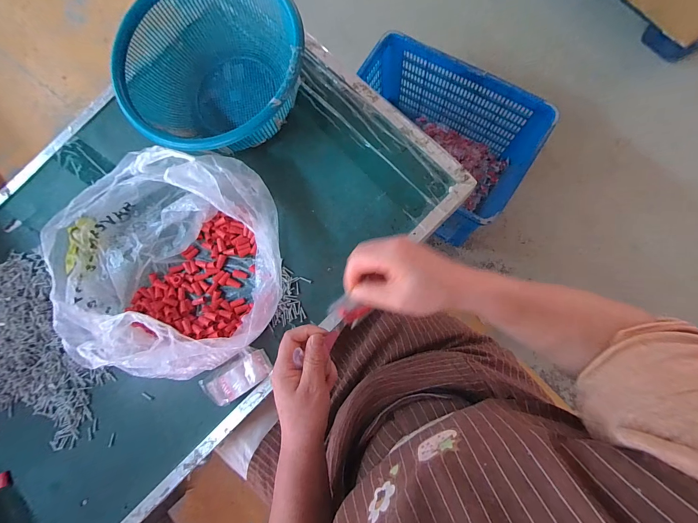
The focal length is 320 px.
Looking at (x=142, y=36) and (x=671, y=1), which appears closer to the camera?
(x=142, y=36)

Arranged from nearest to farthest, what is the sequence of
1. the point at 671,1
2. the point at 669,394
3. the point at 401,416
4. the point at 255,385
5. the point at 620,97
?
the point at 669,394 → the point at 401,416 → the point at 255,385 → the point at 671,1 → the point at 620,97

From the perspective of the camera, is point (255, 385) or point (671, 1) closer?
point (255, 385)

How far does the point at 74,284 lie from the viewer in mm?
471

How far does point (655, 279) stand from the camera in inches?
51.50

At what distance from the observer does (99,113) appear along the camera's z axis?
0.588 meters

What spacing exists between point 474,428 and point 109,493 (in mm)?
593

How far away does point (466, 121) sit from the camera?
3.872 ft

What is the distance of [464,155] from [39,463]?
140.8 cm

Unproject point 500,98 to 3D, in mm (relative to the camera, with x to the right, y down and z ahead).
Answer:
(480, -519, 1002)

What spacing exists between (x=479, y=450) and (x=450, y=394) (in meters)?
0.141

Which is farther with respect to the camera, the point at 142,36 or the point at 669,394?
the point at 142,36

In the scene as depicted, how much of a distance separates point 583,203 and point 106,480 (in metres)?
1.766

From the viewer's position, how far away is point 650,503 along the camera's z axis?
162mm

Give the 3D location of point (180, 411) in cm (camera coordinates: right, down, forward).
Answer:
(-27.1, 24.1, 50.8)

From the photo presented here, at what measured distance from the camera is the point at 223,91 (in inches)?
22.23

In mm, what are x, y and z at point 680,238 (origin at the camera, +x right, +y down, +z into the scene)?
(1314, -90, 1253)

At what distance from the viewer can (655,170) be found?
1.250m

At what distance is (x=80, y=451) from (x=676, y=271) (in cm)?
193.2

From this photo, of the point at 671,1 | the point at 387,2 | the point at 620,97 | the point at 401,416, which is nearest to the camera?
the point at 401,416

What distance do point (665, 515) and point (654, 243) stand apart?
1.598 m

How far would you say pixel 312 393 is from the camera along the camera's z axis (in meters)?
0.326

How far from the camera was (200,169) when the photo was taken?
461mm
